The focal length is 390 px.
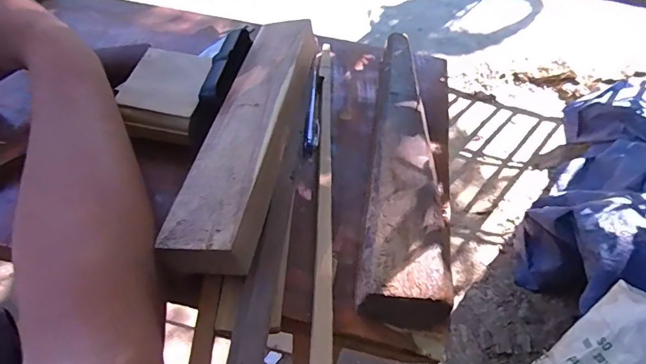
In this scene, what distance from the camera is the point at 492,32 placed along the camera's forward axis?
2.228m

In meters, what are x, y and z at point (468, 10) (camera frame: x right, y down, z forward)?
(0.871, -1.023, 2.363)

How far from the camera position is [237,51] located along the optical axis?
38.1 centimetres

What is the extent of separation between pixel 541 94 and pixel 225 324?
2.188 meters

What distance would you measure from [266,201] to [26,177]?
15.8 centimetres

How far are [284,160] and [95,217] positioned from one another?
0.498 ft

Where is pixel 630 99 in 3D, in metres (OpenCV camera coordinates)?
(1.185, -0.316, 1.534)

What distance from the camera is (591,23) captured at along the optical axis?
2.137m

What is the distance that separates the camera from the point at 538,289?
1.228 metres

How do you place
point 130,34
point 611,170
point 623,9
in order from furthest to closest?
point 623,9, point 611,170, point 130,34

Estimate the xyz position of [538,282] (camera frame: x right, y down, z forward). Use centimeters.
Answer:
(66.8, 31.4, 122.6)

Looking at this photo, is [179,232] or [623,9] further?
[623,9]

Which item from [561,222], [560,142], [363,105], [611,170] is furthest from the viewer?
[560,142]

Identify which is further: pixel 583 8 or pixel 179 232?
pixel 583 8

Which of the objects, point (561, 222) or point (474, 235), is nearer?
point (561, 222)

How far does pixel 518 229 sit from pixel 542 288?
24.3cm

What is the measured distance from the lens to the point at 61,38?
0.301 meters

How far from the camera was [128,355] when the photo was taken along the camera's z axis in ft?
0.657

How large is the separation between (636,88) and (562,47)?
1.801ft

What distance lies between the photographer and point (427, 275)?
0.255 meters

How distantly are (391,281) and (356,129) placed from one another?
202mm

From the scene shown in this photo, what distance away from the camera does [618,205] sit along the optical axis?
3.114 ft

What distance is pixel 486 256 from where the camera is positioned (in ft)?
4.492
